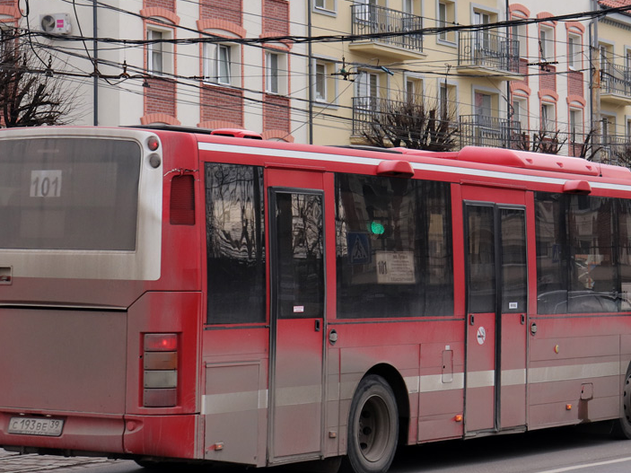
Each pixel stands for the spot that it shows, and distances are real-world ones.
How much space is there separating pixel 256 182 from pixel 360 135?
31.2 meters

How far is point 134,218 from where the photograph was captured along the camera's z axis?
1045 centimetres

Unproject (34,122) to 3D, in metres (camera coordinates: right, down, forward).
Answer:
(-6.06, -2.46, 30.57)

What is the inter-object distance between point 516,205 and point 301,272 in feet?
11.9

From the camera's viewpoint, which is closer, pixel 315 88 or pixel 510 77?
pixel 315 88

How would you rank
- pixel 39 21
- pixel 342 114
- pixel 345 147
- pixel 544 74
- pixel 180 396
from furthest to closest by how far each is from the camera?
pixel 544 74
pixel 342 114
pixel 39 21
pixel 345 147
pixel 180 396

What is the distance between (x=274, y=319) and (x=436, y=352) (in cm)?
247

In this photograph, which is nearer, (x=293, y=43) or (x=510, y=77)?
(x=293, y=43)

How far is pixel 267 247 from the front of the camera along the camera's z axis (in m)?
11.2

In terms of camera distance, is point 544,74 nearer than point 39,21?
No

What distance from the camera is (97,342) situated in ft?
34.4

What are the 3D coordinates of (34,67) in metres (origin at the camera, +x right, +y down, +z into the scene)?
(-6.61, -3.97, 33.30)

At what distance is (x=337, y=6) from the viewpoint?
41885mm

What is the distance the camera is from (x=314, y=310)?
11638mm

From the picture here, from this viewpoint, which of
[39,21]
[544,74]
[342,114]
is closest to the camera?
[39,21]

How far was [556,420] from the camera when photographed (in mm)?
14967

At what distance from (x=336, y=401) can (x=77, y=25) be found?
25097mm

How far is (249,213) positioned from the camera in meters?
11.1

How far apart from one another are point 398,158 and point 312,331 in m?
2.02

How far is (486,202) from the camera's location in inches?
549

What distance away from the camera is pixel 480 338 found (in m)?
13.8

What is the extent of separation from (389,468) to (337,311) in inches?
88.8

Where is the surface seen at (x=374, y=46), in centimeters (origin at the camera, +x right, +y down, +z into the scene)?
(176, -565, 4210)
